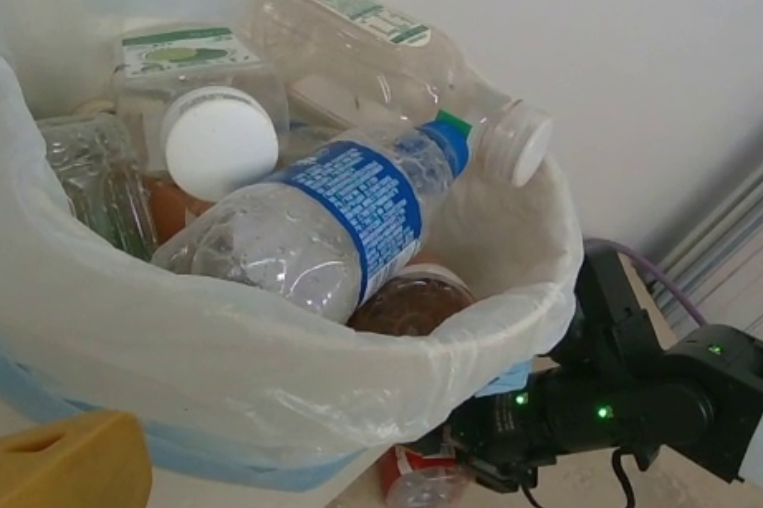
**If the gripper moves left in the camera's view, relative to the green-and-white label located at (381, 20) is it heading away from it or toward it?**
Toward it

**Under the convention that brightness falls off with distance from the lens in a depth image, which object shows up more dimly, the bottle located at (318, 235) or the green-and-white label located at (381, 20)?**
The green-and-white label

